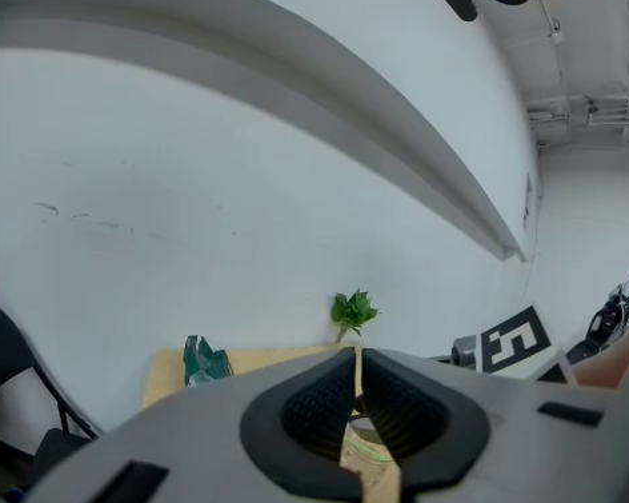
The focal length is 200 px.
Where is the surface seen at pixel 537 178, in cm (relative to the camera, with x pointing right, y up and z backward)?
(293.0, 102.6, -158.2)

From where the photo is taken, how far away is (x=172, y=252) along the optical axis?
425mm

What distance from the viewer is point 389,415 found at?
7.0cm

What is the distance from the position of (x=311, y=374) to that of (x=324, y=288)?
0.535m

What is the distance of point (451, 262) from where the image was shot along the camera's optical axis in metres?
0.940

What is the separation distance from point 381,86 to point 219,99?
0.399 m

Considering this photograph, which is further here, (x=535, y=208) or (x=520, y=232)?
(x=535, y=208)

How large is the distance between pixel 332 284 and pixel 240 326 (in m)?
0.287

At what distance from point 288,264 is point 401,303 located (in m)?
0.535

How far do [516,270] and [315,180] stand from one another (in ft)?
8.319

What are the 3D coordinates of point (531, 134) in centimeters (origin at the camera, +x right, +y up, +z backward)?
(248.3, 145.2, -131.5)

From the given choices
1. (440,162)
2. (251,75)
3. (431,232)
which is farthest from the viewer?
(431,232)

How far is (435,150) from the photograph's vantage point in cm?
58.9

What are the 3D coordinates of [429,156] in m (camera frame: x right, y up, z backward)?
(0.429, 0.371, -0.644)

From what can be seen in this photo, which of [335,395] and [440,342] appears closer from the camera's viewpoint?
[335,395]

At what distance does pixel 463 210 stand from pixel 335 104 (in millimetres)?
905

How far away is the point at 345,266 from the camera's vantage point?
63.0 cm

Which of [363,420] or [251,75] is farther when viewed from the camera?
[251,75]

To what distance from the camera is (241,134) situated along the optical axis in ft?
1.445

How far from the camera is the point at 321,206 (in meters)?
0.560

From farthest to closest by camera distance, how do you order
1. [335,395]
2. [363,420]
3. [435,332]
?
[435,332]
[363,420]
[335,395]

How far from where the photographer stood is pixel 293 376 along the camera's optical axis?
7.5cm

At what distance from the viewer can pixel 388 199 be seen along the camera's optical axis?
665 millimetres
